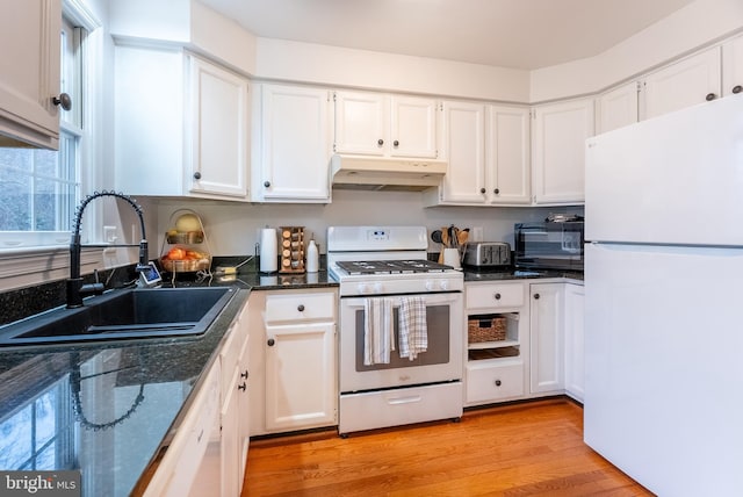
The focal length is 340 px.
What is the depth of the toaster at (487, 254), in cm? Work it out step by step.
Opposite edges: (462, 254), (511, 254)
Physical size ≈ 36.7 cm
Apparent size = 511 - 462 = 49 px
Depth = focal length × physical size / apparent size = 340 × 36.7 / 49 = 254.7 cm
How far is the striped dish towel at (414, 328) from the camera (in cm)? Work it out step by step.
Opposite edges: (412, 297), (413, 360)
Physical size ≈ 36.0 cm
Apparent size = √((413 - 412)² + (360 - 297)²) = 63 px
Depth = focal length × physical size / apparent size = 340 × 36.0 / 63 = 194.3 cm
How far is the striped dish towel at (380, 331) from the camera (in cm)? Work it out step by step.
Opposite edges: (378, 297), (379, 364)
Physical size ≈ 37.2 cm
Apparent size = √((379 - 378)² + (364 - 297)²) = 67 px
Depth = focal length × physical size / apparent size = 340 × 37.2 / 67 = 188.8 cm
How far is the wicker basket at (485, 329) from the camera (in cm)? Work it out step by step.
Opposite edges: (467, 329), (507, 329)
Physical size ≈ 25.9 cm
Apparent size = 507 - 467 = 40 px
Depth = focal length × physical size / apparent size = 340 × 25.9 / 40 = 220.2 cm
